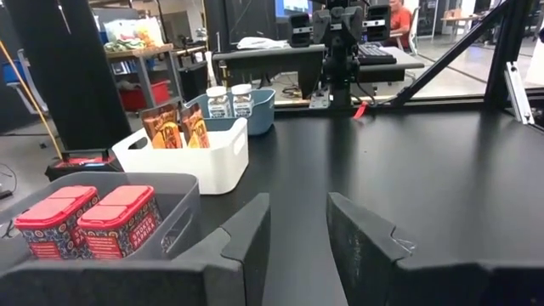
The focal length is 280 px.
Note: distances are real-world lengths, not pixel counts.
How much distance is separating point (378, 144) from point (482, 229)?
251 millimetres

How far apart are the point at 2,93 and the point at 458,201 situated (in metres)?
5.444

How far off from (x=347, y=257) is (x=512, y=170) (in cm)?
46.6

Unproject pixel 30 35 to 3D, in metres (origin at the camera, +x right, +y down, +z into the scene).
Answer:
(-2.325, -1.144, 2.594)

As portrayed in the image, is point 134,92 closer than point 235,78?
No

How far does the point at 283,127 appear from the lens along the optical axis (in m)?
0.671

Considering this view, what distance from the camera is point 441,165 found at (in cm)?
44.1

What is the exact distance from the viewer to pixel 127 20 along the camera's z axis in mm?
2814

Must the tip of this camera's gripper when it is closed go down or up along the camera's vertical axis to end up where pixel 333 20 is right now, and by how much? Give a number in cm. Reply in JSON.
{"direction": "up", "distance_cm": 27.6}

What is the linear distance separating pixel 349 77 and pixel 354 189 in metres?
0.382

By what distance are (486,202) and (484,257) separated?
104 millimetres

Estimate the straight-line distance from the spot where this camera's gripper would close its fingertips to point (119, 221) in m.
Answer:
0.209

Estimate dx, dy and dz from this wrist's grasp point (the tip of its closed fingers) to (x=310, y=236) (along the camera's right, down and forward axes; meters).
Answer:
(0.033, 0.078, 0.219)

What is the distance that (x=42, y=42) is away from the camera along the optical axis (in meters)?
2.592

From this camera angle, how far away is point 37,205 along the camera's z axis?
281mm

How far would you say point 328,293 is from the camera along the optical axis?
10.17 inches

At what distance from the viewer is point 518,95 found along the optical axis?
0.583 meters

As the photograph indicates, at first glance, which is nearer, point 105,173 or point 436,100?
point 105,173

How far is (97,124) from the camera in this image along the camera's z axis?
2779 mm

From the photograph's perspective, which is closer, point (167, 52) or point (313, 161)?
point (313, 161)

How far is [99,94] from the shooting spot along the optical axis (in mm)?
2614

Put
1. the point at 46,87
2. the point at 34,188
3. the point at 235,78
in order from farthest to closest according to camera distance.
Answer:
the point at 46,87
the point at 34,188
the point at 235,78

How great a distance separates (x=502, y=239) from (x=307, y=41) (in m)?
0.452

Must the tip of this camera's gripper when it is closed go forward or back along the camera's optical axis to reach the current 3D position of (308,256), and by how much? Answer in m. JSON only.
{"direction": "forward", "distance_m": 0.192}

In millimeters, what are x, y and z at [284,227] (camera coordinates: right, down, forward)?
(12, 91, 350)

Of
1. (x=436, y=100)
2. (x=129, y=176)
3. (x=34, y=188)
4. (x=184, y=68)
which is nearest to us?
(x=129, y=176)

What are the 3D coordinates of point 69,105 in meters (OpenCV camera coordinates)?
(-2.121, -0.513, 2.813)
